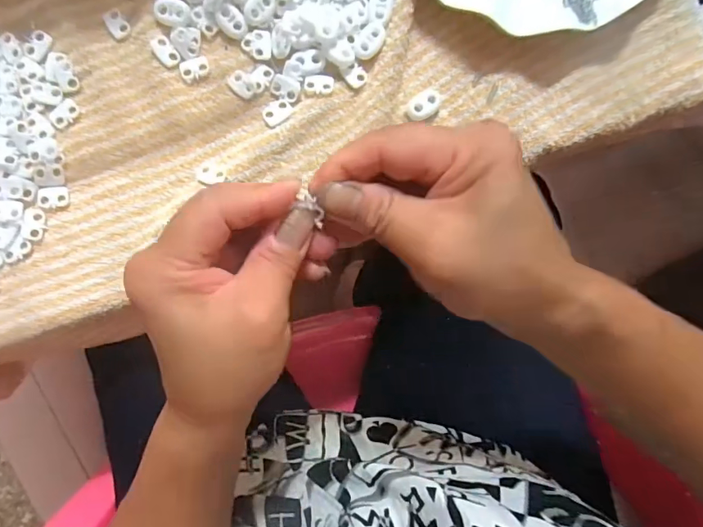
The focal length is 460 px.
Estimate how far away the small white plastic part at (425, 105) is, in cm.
29.1
